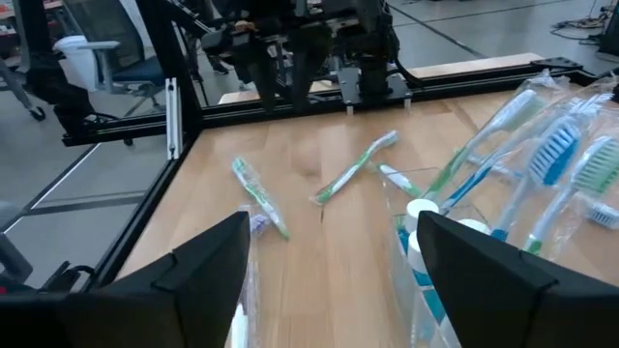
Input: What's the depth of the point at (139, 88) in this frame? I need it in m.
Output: 2.481
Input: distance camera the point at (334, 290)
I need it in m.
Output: 0.292
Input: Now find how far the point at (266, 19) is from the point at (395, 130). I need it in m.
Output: 0.268
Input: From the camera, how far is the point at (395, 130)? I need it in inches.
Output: 19.5
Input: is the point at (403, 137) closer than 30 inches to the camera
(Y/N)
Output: Y
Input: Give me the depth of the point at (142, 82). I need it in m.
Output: 2.405
